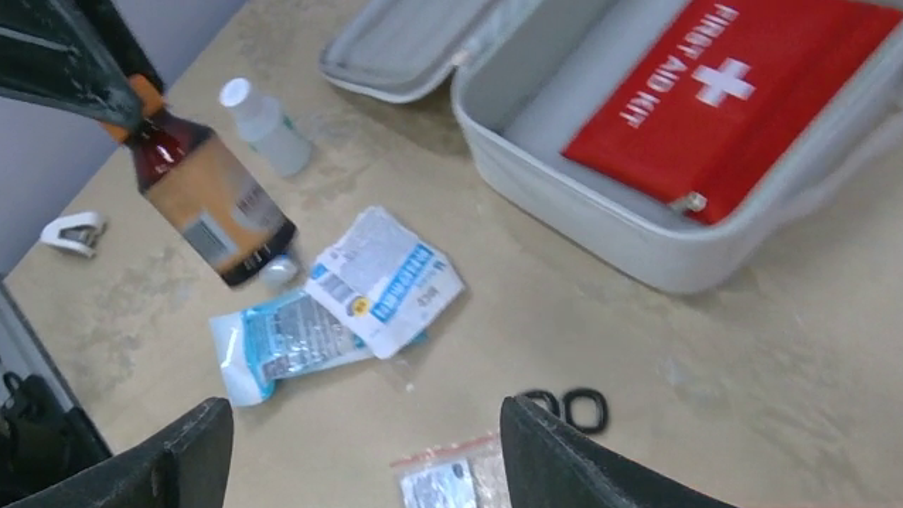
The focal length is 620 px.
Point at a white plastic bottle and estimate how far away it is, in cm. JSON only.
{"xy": [262, 122], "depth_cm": 52.8}
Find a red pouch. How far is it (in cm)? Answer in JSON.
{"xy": [755, 57], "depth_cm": 42.1}
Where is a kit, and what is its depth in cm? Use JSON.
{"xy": [667, 129], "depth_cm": 43.1}
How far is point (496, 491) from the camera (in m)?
0.424
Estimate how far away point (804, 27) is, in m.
0.416
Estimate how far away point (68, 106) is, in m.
0.246
